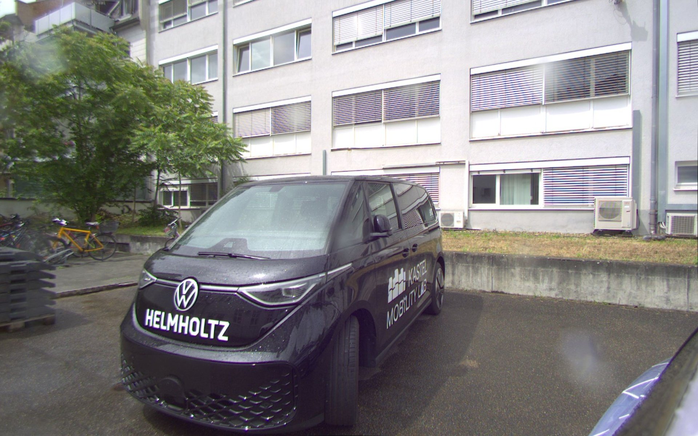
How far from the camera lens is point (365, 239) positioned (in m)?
2.95

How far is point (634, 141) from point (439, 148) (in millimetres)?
5295

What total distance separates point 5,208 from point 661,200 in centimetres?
2225

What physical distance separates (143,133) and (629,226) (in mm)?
14493

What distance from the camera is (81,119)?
46.5 feet

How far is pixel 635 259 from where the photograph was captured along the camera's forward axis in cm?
566

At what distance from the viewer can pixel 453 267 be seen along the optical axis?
270 inches

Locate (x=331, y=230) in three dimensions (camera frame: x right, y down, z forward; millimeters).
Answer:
(-96, 125, 2750)

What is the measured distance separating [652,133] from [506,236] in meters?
4.86

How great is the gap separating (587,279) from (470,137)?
691 cm

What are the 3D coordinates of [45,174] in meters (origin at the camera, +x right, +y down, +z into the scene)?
(-10.90, -1.37, 13.17)

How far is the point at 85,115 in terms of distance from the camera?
40.3 feet

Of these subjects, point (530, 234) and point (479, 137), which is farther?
point (479, 137)

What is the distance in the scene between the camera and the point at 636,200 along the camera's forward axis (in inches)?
378

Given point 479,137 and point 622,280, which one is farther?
point 479,137

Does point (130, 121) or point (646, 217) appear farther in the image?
point (130, 121)

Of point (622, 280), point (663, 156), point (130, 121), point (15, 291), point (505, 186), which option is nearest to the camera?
point (15, 291)

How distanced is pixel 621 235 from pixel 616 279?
4817 mm

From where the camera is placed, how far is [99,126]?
39.6 ft

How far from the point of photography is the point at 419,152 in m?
12.7

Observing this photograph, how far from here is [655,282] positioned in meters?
5.50

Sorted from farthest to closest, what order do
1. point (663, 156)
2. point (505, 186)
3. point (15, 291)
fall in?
point (505, 186) → point (663, 156) → point (15, 291)

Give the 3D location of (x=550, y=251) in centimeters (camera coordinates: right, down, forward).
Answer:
(382, 67, 666)
